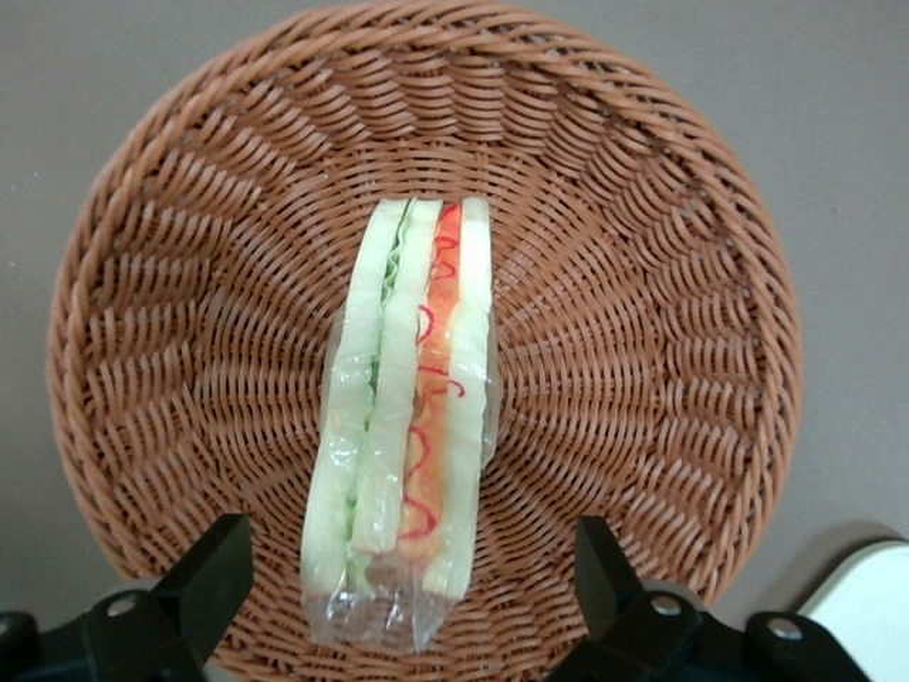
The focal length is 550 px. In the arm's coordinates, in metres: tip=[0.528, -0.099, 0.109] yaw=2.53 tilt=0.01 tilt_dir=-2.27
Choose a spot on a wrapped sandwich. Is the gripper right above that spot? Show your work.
Wrapped sandwich: pixel (405, 426)
Going straight down, the gripper lands at: (417, 524)
Offset right in the picture ~ -0.003 m
Offset up in the picture ~ 0.029 m
Picture right, in the arm's axes = (cos(yaw), sin(yaw)) = (cos(2.53), sin(2.53)) = (-0.819, 0.574)
Picture up, in the arm's axes = (-sin(yaw), cos(yaw)) = (-0.574, -0.819)
Move = offset right * picture right + offset up * picture up = -0.003 * (-0.819, 0.574) + 0.029 * (-0.574, -0.819) = (-0.014, -0.025) m
Goal = tip + move = (0.528, -0.099) + (-0.014, -0.025) = (0.514, -0.124) m
Distance to move = sqrt((-0.014)**2 + (-0.025)**2) = 0.029 m
Lined up (within 0.02 m)? 0.029 >= 0.02, so no
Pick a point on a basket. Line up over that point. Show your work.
Basket: pixel (682, 357)
Going straight down, the gripper lands at: (417, 524)
Offset right in the picture ~ 0.115 m
Offset up in the picture ~ 0.033 m
Picture right, in the arm's axes = (cos(yaw), sin(yaw)) = (cos(2.53), sin(2.53)) = (-0.819, 0.574)
Picture up, in the arm's axes = (-sin(yaw), cos(yaw)) = (-0.574, -0.819)
Move = offset right * picture right + offset up * picture up = 0.115 * (-0.819, 0.574) + 0.033 * (-0.574, -0.819) = (-0.113, 0.039) m
Goal = tip + move = (0.528, -0.099) + (-0.113, 0.039) = (0.415, -0.060) m
Distance to move = sqrt((-0.113)**2 + 0.039**2) = 0.120 m
Already lined up (within 0.02 m)? 0.120 >= 0.02, so no
